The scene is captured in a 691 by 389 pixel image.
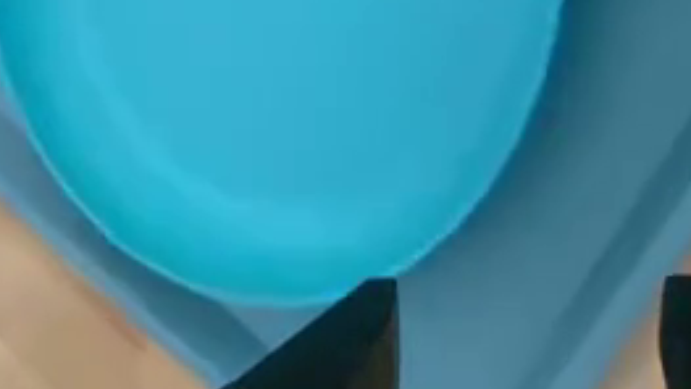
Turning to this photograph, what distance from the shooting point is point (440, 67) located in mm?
282

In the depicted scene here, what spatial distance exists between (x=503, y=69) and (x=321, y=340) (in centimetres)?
19.3

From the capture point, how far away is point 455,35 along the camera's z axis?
0.903 ft

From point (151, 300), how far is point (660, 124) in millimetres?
224

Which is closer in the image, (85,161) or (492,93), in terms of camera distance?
(492,93)

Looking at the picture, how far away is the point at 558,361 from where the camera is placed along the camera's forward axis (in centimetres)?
27.5

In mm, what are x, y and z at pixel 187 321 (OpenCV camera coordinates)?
(-65, 53, 368)

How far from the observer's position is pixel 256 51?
0.326 meters

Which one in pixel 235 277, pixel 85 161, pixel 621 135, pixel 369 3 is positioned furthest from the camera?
pixel 85 161

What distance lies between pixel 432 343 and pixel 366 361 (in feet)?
0.787

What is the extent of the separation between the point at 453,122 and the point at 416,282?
0.066 metres

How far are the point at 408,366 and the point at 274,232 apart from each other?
0.072 metres

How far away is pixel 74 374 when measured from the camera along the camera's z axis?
1.439ft

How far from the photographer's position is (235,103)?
13.24 inches

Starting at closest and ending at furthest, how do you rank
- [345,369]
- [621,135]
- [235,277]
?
1. [345,369]
2. [621,135]
3. [235,277]

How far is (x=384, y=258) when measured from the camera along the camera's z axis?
293 mm

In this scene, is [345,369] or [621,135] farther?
[621,135]

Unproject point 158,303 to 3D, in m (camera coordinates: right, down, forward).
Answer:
(-0.077, 0.046, 0.371)

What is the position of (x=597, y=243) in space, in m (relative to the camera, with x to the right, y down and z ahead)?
(0.083, 0.016, 0.272)

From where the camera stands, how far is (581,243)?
0.275 meters

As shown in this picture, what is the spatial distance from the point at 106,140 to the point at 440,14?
16.2 cm

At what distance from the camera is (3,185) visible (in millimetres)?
403

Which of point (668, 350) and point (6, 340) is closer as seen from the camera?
point (668, 350)
